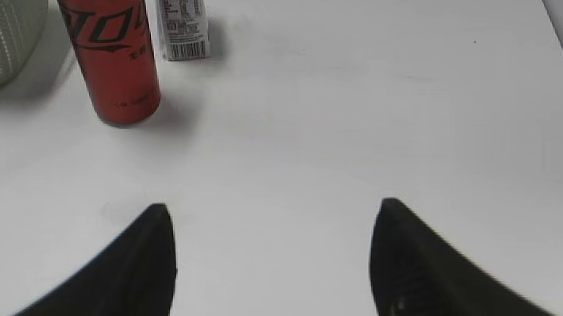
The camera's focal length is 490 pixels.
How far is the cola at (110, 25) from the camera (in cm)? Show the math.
True span ≈ 5.3 cm
Edge pixels: (70, 39), (146, 13)
Span in the image = √((146 - 70)² + (39 - 13)²) = 80 px
Depth = focal length × true span / span in the image = 490 × 5.3 / 80 = 32.5 cm
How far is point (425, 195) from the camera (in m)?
0.371
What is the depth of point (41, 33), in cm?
44.8
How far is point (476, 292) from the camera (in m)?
0.079
